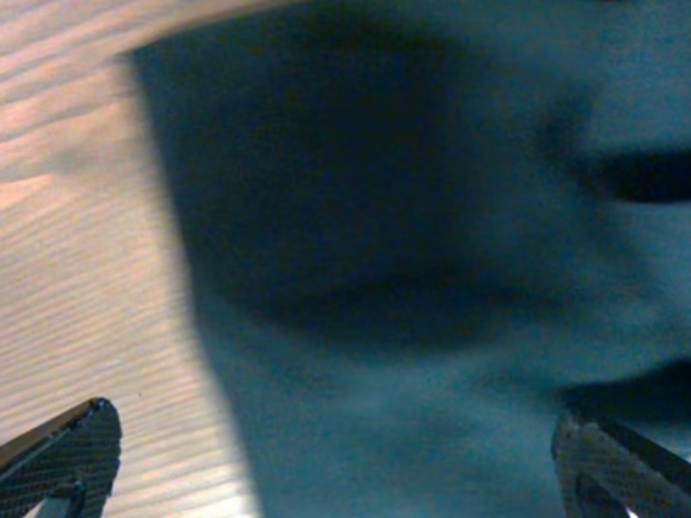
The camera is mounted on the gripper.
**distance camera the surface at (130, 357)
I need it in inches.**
The depth is 8.0in.

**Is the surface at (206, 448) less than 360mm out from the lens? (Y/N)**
Y.

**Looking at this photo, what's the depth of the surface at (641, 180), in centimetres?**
17.4cm from the camera.

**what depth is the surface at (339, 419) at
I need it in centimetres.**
Roughly 19.7cm.

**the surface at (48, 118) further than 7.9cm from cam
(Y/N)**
Y.

